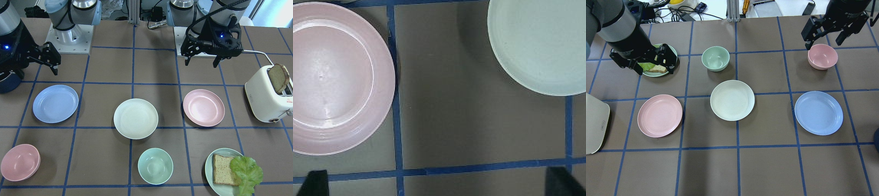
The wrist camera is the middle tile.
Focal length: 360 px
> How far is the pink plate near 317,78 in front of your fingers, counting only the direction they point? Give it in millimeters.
327mm
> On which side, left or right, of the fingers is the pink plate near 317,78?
left
